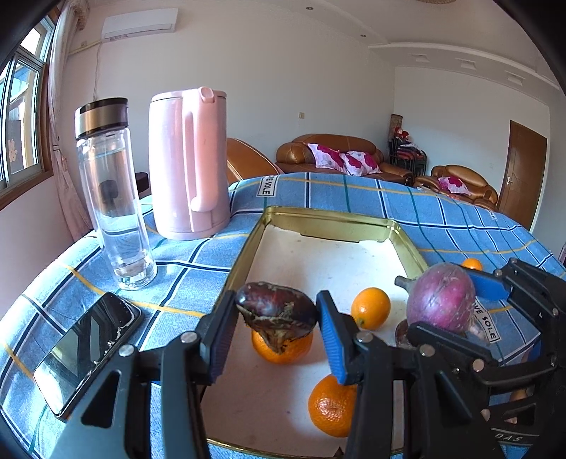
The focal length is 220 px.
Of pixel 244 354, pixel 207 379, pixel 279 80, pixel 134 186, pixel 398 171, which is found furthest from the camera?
pixel 398 171

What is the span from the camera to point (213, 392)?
0.394ft

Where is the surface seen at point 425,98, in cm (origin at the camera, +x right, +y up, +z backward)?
(290.2, 281.2, -277.8)

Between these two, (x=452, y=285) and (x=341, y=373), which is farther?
(x=452, y=285)

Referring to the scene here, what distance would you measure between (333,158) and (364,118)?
1.71 m

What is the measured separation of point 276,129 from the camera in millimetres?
2484

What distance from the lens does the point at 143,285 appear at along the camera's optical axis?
22.6 cm

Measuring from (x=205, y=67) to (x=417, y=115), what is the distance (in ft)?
12.75

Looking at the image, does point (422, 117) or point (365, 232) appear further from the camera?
point (422, 117)

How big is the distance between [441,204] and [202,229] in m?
0.49

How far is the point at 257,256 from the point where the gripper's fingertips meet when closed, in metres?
0.14

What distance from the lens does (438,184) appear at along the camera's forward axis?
2571mm

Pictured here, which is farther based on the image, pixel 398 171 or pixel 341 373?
pixel 398 171

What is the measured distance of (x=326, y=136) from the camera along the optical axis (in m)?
2.69

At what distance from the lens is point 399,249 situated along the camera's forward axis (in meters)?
0.27

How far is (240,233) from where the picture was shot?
13.29 inches

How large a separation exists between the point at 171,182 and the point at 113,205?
110mm

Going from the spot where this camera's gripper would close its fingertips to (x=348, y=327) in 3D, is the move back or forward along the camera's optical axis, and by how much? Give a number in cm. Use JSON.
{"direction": "back", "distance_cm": 4.7}

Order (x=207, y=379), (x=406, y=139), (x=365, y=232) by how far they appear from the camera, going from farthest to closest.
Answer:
(x=406, y=139) → (x=365, y=232) → (x=207, y=379)

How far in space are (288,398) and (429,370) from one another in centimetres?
10.5

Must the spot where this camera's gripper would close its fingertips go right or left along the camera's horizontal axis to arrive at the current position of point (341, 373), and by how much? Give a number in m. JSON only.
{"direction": "right", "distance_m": 0.023}

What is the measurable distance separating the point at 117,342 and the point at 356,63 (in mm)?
4194

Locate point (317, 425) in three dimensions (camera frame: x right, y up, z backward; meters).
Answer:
(0.024, -0.110, -0.093)

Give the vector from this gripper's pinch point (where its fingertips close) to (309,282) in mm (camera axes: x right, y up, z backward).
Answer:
(36, -11, -106)

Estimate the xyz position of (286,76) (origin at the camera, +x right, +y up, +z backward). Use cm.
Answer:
(11.6, 211.6, -216.8)

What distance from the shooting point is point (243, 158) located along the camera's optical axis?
120.7 centimetres

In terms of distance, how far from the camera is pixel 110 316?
0.540 feet
